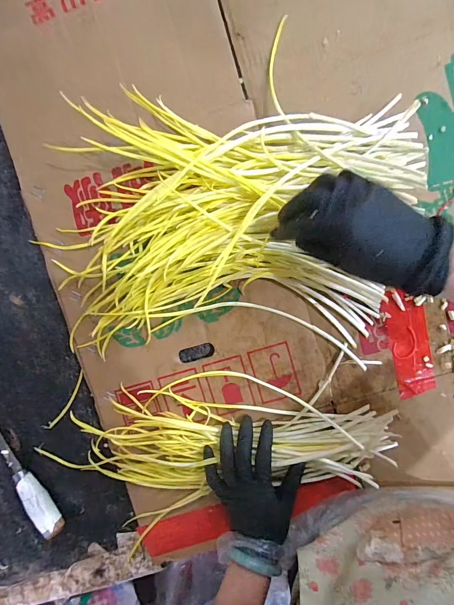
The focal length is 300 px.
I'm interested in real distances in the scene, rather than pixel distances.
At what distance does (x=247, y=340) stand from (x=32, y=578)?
465 millimetres

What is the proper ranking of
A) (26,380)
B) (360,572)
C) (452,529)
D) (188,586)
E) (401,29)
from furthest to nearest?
(188,586)
(26,380)
(401,29)
(452,529)
(360,572)

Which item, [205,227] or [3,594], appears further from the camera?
[3,594]

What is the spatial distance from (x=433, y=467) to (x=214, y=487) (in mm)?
273

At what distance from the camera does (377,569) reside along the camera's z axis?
0.198 meters

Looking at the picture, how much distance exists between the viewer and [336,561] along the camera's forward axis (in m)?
0.230

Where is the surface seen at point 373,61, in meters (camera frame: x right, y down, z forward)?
(0.166, -0.267, 0.344)

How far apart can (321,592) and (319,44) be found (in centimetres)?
52.0

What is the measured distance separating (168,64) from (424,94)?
0.291 meters

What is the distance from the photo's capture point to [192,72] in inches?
14.37

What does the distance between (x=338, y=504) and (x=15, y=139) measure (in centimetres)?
58.4

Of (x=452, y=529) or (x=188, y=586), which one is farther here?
(x=188, y=586)

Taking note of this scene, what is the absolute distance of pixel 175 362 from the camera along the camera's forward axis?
38.7cm

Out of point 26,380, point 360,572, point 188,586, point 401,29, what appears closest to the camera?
point 360,572

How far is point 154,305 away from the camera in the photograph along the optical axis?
1.199 ft

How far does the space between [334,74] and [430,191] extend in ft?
0.560

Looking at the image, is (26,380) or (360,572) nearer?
(360,572)

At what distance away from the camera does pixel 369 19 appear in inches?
13.44

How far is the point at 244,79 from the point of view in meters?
0.356

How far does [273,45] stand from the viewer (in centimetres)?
34.6

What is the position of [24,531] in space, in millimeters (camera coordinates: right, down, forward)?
(-281, 323, 417)

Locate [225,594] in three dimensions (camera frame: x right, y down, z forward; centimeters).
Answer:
(-0.1, 33.1, 31.7)

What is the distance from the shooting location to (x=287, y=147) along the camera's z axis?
0.345 metres
